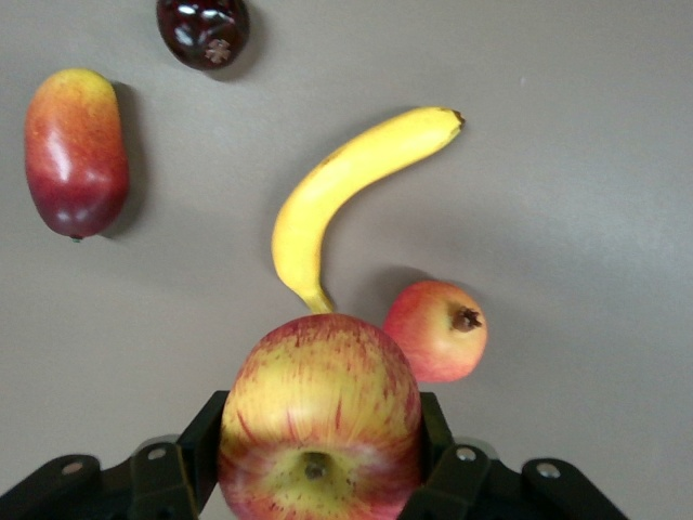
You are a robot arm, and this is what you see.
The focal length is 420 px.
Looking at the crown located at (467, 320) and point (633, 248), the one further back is point (633, 248).
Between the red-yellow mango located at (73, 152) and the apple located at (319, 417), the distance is 27.7cm.
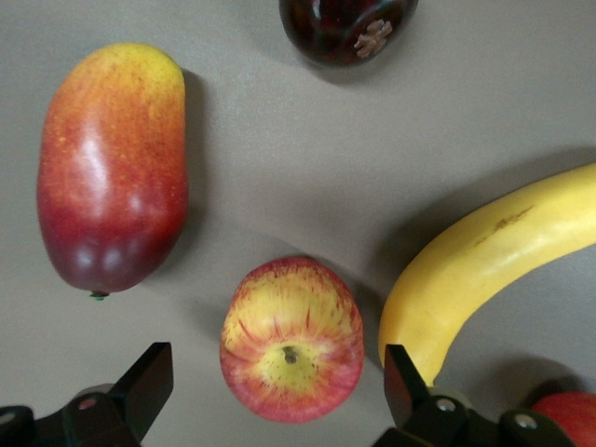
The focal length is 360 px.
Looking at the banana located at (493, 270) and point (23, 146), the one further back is point (23, 146).
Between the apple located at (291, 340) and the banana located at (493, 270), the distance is 10.1cm.
